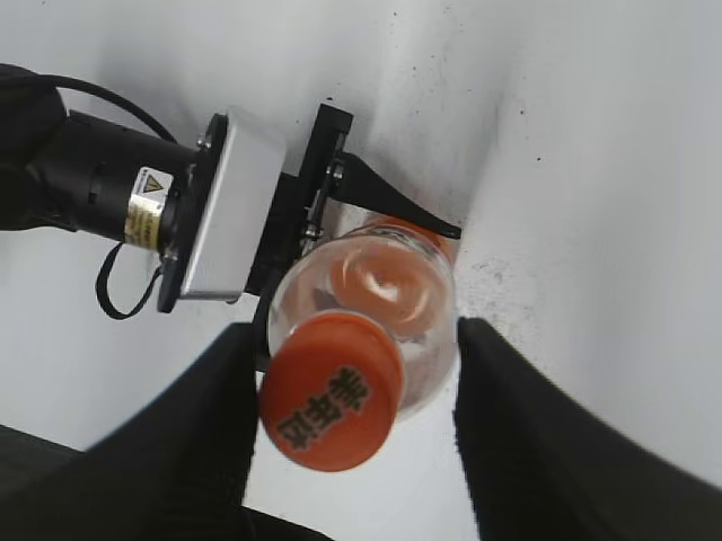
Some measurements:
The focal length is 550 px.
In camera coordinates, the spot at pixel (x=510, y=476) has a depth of 8.4 cm.
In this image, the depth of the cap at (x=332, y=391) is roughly 11.7 cm.
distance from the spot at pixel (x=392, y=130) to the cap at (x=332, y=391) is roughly 24.7 cm
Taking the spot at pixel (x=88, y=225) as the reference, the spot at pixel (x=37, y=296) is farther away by 12.2 cm.
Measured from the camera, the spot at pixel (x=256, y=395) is 11.5 cm away.
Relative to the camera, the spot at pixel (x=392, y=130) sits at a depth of 34.0 cm.
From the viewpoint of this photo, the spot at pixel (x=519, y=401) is 8.5 cm away.
